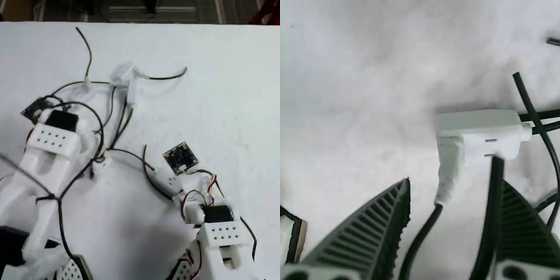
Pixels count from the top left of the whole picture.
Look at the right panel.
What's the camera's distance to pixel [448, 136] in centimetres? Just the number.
16.6
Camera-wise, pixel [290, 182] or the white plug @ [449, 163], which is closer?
white plug @ [449, 163]
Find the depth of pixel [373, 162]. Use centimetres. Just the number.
19.5
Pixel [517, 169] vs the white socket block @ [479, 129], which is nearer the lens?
white socket block @ [479, 129]
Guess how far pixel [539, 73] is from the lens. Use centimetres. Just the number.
16.5
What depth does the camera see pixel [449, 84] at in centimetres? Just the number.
17.0
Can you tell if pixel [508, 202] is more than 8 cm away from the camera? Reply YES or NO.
YES.
